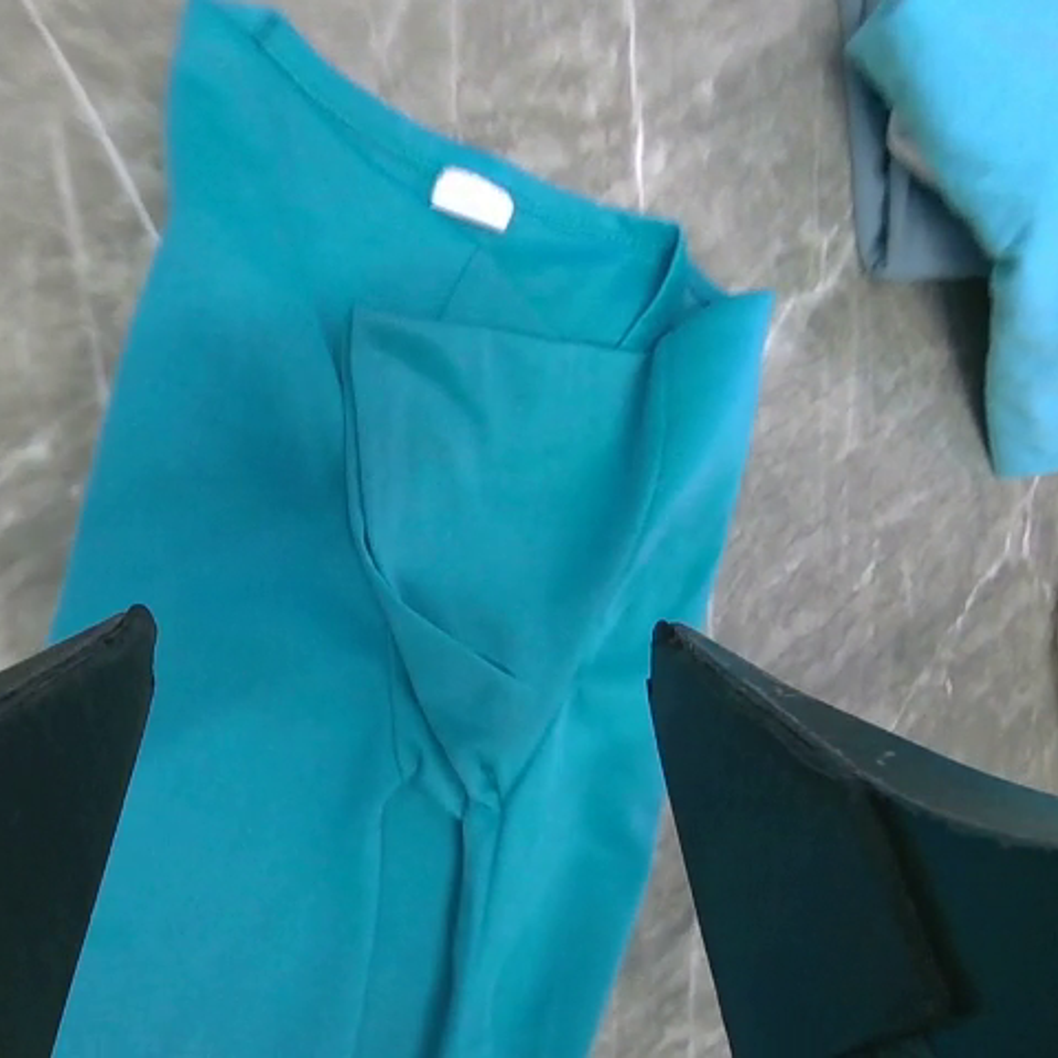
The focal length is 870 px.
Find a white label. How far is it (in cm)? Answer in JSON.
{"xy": [463, 192], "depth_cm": 28.6}
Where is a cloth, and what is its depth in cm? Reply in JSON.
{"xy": [913, 241], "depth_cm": 36.7}
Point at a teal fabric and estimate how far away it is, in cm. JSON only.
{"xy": [424, 452], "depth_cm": 27.6}
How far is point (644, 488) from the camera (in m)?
0.29
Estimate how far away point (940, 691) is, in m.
0.41
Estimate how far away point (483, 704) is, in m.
0.28
